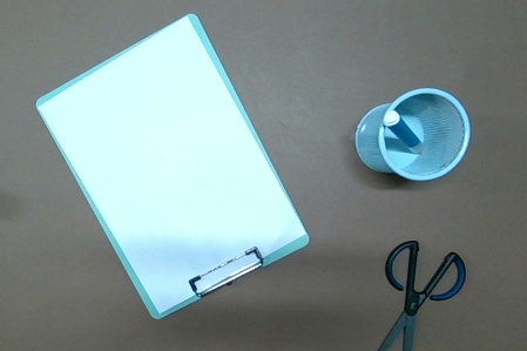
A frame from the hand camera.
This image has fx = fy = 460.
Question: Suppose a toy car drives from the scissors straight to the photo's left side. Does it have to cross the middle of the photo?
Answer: Yes

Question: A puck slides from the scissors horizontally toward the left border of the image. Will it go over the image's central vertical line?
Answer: Yes

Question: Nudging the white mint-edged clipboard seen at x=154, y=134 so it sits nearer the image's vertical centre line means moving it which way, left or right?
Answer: Right

